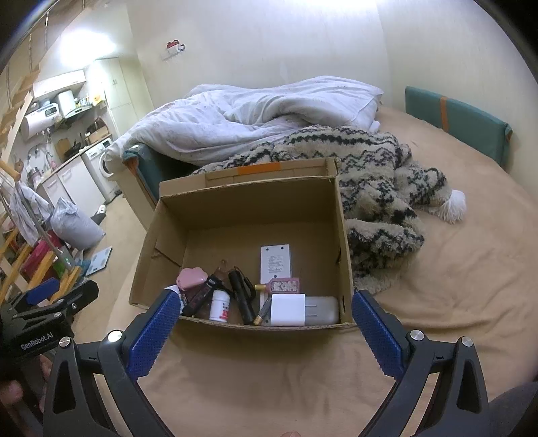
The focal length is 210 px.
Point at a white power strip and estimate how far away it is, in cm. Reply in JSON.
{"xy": [274, 264], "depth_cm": 30.3}
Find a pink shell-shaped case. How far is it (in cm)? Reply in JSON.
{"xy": [191, 278], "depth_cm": 32.4}
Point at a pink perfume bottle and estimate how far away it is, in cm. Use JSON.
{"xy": [280, 285], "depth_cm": 27.0}
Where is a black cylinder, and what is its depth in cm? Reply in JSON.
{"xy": [240, 295], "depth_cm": 29.2}
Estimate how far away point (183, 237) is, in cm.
37.7
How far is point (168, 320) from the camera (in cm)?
9.0
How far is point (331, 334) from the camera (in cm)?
24.2
